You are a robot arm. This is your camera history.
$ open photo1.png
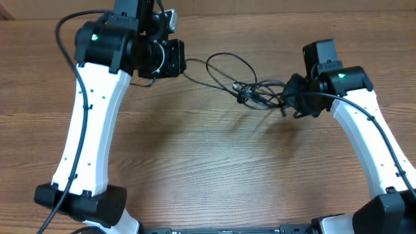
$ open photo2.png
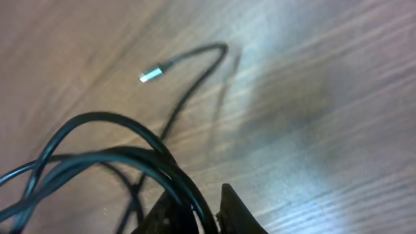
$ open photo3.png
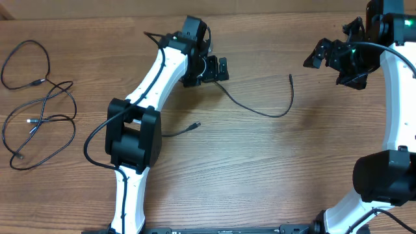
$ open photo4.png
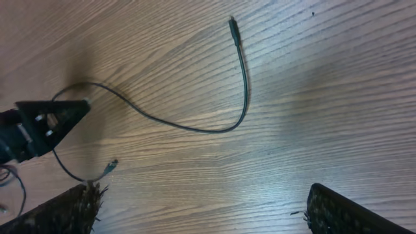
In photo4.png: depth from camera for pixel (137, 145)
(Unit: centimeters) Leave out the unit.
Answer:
40.6
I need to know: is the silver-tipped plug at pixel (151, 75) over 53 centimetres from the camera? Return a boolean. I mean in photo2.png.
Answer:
False
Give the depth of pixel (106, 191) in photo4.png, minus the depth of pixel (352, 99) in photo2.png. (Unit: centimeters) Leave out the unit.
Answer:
26.8
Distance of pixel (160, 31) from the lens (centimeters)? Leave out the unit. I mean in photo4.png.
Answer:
32.8
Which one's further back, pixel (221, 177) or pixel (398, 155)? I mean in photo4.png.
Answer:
pixel (221, 177)
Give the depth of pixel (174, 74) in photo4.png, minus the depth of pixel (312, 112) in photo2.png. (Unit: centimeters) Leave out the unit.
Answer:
11.5
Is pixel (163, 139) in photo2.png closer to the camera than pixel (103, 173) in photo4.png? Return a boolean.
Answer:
True
